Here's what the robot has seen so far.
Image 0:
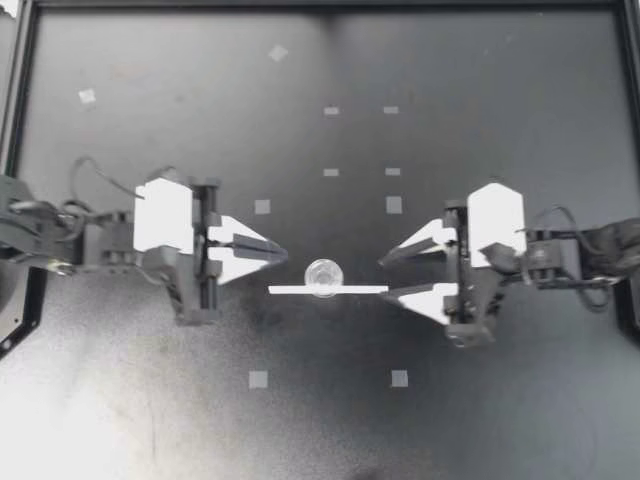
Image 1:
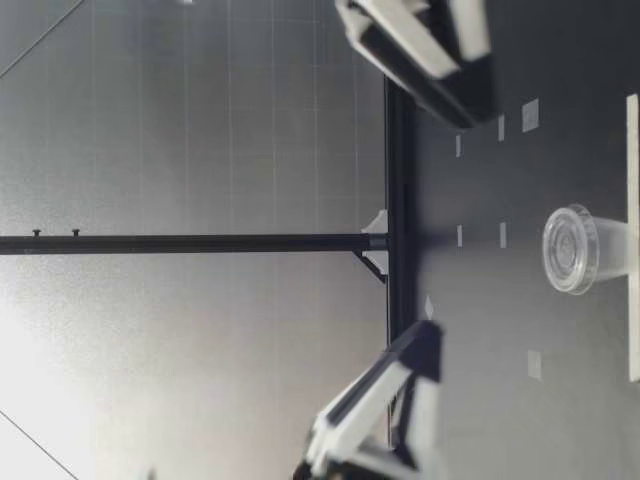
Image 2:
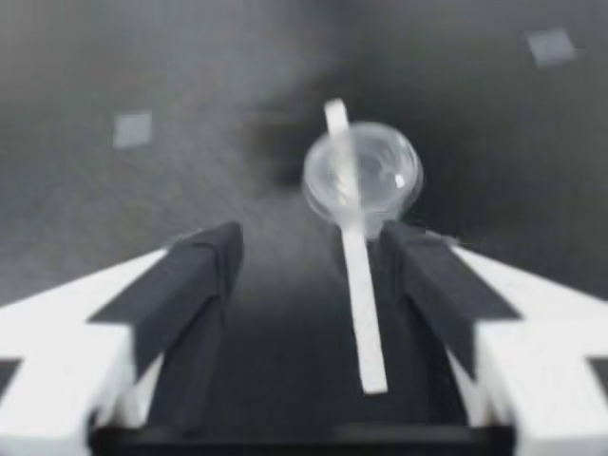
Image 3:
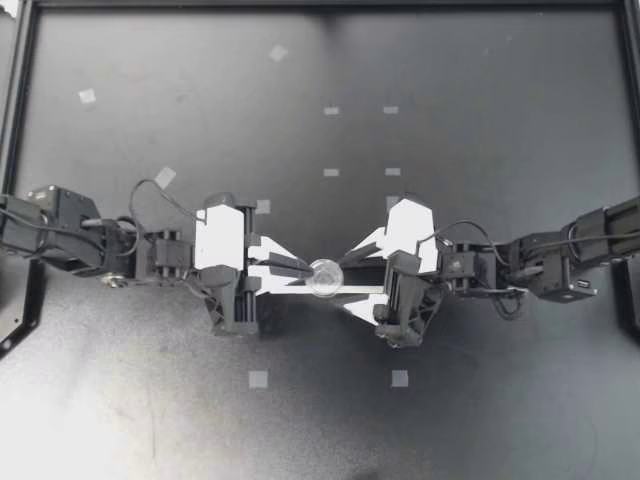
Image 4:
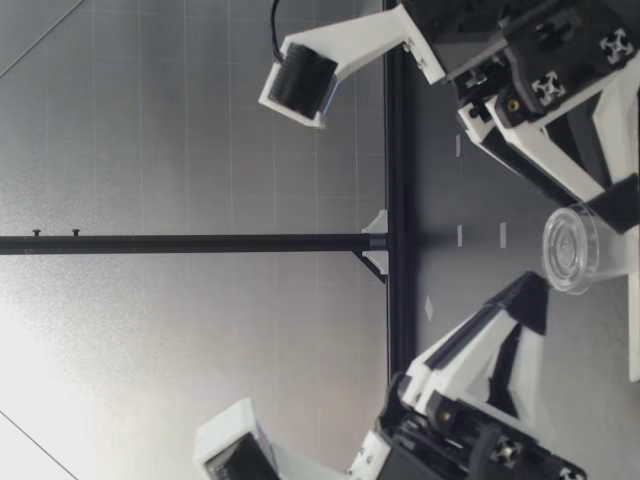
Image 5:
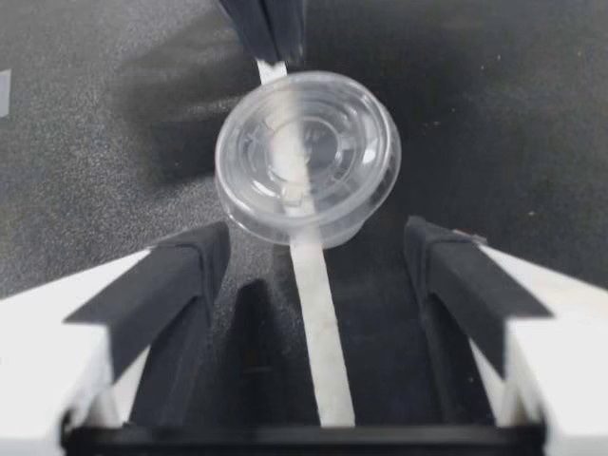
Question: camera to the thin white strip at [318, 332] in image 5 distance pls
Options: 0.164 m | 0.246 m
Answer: 0.164 m

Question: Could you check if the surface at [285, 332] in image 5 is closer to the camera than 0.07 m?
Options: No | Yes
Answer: No

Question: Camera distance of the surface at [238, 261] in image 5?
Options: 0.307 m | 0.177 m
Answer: 0.177 m

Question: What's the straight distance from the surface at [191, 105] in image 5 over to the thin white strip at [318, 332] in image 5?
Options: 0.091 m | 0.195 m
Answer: 0.091 m

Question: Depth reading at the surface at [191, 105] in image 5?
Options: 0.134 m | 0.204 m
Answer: 0.204 m

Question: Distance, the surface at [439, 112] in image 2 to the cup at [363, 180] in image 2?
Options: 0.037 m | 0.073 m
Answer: 0.073 m

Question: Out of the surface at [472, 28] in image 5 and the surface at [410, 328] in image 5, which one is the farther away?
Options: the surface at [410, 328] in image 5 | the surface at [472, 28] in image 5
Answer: the surface at [472, 28] in image 5

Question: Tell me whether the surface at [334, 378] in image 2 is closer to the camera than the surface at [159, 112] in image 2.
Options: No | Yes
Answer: Yes

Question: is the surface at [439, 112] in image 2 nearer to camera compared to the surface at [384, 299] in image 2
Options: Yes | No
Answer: No

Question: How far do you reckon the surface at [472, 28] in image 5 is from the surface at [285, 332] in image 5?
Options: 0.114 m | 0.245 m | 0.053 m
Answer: 0.114 m

